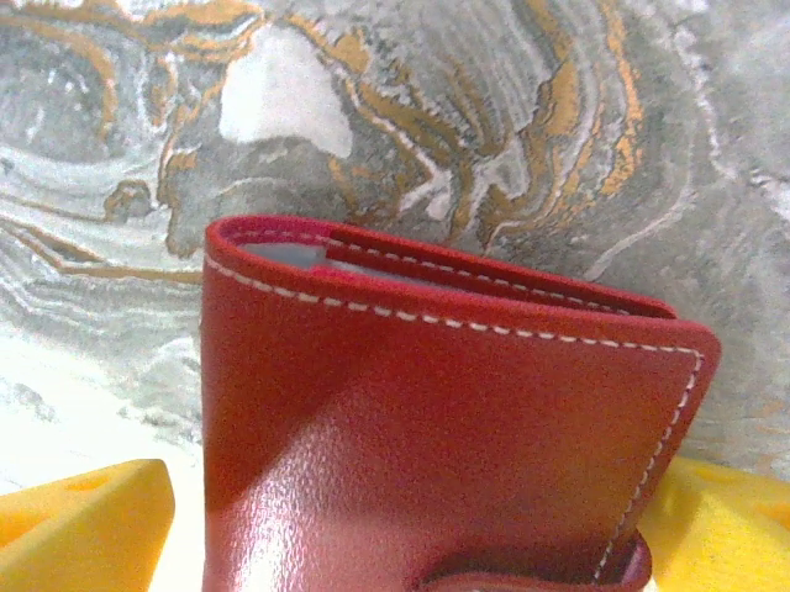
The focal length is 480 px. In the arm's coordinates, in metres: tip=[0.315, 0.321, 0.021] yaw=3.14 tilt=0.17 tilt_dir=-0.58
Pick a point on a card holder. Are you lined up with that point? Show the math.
Card holder: at (444, 419)
Going straight down, the gripper lands at: (402, 479)
Gap right in the picture ≈ 0.009 m
Gap up in the picture ≈ 0.027 m
Picture right, in the arm's axes = (cos(yaw), sin(yaw)) = (cos(3.14), sin(3.14)) = (-1.000, 0.002)
Picture up, in the arm's axes = (-sin(yaw), cos(yaw)) = (-0.002, -1.000)
Move = gap right × picture right + gap up × picture up = 0.009 × (-1.000, 0.002) + 0.027 × (-0.002, -1.000) = (-0.009, -0.027) m
New position = tip + move = (0.315, 0.321) + (-0.009, -0.027) = (0.306, 0.294) m
Distance to move = √((-0.009)² + (-0.027)²) = 0.028 m
Lined up (within 0.02 m)? 0.028 ≥ 0.02, so no
